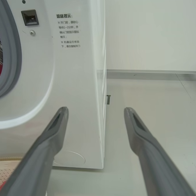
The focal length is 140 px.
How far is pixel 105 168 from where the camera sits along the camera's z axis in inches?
18.40

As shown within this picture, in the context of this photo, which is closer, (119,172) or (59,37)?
(59,37)

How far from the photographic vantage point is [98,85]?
275mm

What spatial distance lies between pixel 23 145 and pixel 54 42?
0.308 meters

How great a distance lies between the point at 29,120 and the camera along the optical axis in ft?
1.034

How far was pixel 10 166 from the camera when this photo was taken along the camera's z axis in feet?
1.208

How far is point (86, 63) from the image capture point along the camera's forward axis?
0.232m

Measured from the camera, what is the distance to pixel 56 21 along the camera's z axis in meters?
0.199

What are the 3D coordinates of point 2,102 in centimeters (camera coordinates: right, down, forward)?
(-22.0, 1.0, 31.2)

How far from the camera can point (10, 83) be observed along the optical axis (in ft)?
0.909

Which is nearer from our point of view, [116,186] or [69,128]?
[69,128]

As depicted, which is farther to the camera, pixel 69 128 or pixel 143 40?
pixel 143 40

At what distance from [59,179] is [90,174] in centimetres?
10.4

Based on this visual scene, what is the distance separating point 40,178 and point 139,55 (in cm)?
80.9

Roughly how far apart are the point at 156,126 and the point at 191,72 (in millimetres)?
433

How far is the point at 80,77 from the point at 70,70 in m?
0.021

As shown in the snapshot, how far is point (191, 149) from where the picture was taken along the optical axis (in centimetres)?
50.8

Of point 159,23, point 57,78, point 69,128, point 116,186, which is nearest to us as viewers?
point 57,78

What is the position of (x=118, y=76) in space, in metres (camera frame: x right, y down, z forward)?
(0.135, -0.150, 0.984)

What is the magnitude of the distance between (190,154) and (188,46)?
0.525m

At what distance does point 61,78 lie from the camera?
24.8 centimetres

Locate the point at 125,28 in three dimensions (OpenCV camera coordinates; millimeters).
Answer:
(130, -332, 710)

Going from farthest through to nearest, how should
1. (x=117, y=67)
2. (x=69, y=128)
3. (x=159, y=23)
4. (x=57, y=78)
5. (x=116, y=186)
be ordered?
(x=117, y=67)
(x=159, y=23)
(x=116, y=186)
(x=69, y=128)
(x=57, y=78)
